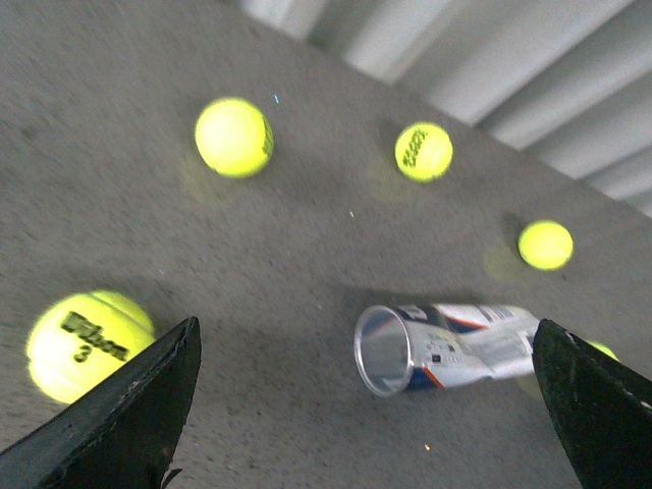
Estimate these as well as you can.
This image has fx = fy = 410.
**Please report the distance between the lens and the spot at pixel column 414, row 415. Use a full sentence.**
From the viewpoint of this photo, the spot at pixel column 414, row 415 is 40 cm away.

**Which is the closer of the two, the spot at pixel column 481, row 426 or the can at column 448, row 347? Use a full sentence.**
Of the can at column 448, row 347 and the spot at pixel column 481, row 426, the one nearer the lens is the can at column 448, row 347.

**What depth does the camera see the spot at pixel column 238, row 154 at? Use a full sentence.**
The spot at pixel column 238, row 154 is at a depth of 35 cm.

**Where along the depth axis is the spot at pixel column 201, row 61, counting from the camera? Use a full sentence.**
The estimated depth of the spot at pixel column 201, row 61 from the camera is 42 cm.

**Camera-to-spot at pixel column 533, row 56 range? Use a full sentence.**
The camera depth at the spot at pixel column 533, row 56 is 53 cm.

